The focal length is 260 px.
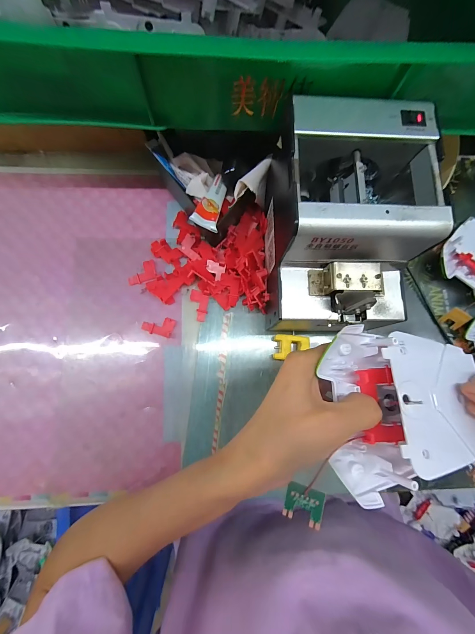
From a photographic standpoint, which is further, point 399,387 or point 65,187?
point 65,187

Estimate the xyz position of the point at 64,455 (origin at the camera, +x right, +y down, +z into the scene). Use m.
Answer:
(-0.191, 0.152, 0.289)

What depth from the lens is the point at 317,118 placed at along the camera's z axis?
8.30 inches

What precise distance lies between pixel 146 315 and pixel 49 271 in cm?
13.4

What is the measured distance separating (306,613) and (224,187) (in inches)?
15.15

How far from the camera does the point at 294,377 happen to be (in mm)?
166

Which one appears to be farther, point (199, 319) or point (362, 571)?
point (199, 319)

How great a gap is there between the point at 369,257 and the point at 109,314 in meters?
0.296

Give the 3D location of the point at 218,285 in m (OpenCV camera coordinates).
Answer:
(-0.022, -0.037, 0.313)

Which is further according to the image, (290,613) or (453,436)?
(290,613)

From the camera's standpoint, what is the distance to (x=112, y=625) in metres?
0.166

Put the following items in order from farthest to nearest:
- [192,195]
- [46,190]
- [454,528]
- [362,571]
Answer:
[454,528]
[46,190]
[192,195]
[362,571]

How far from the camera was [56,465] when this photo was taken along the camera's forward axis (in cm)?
28.6

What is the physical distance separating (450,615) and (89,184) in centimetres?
54.1

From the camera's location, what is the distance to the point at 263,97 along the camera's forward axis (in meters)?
0.228

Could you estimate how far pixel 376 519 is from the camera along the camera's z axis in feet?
0.996

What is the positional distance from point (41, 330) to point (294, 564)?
1.145 ft

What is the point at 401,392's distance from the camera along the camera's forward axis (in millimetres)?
161

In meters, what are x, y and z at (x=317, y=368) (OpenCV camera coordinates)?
(0.052, 0.033, 0.169)

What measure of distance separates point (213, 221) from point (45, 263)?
8.78 inches

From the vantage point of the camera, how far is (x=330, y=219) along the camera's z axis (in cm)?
19.5

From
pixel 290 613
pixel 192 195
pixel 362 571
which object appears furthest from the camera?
pixel 192 195

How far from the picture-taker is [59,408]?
11.80 inches
